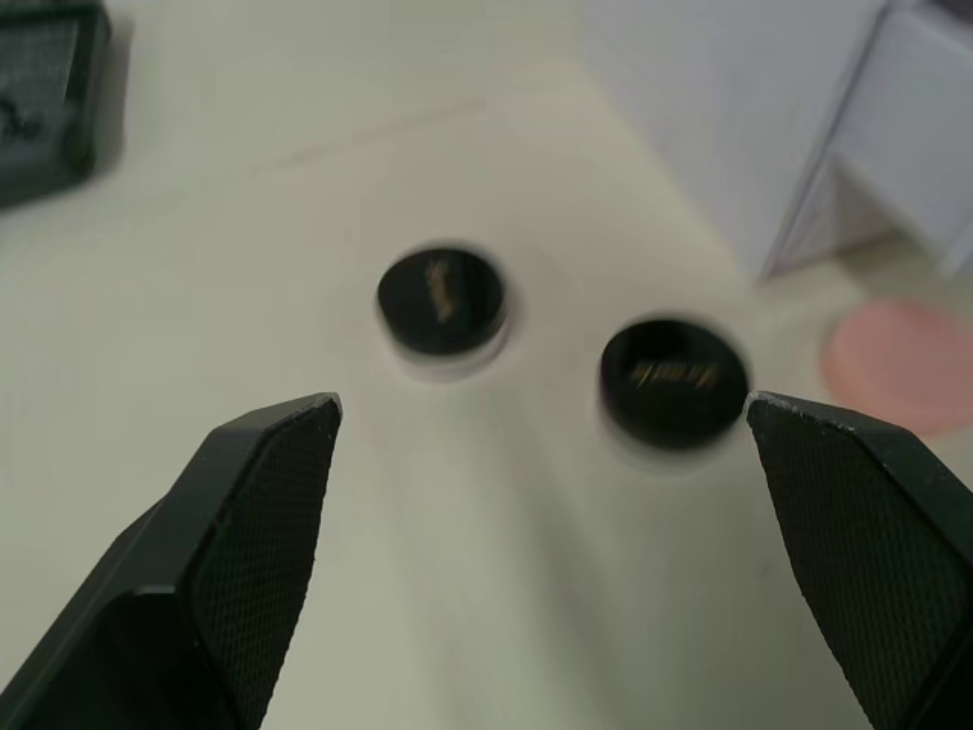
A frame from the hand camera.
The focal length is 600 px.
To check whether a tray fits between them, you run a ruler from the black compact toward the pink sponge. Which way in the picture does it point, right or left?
right

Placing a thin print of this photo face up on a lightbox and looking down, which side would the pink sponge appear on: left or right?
right

